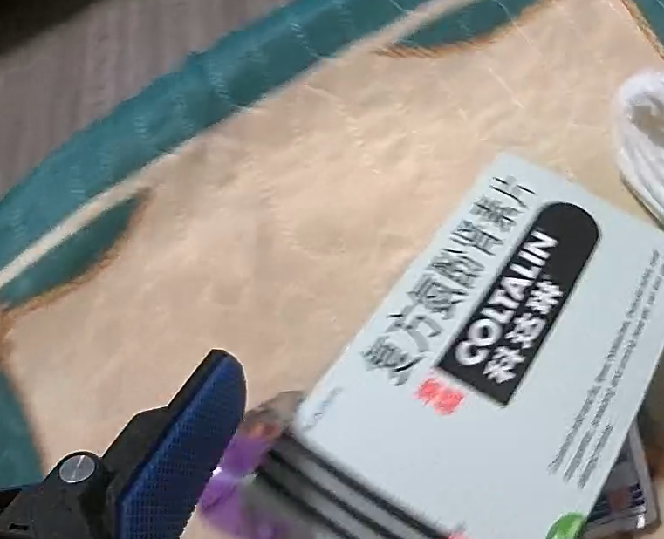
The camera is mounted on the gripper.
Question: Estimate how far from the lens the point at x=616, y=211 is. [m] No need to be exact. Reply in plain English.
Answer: The depth of the point at x=616, y=211 is 0.14 m.

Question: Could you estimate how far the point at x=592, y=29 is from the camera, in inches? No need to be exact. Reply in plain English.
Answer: The z-distance from the camera to the point at x=592, y=29 is 7 in.

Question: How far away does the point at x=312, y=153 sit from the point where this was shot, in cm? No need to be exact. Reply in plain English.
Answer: From where the picture was taken, the point at x=312, y=153 is about 19 cm away.

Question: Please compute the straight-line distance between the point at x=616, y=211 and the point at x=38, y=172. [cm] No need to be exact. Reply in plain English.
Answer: The point at x=616, y=211 and the point at x=38, y=172 are 23 cm apart.

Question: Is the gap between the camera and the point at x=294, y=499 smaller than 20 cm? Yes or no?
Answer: yes

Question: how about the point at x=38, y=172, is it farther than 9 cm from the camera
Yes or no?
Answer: yes

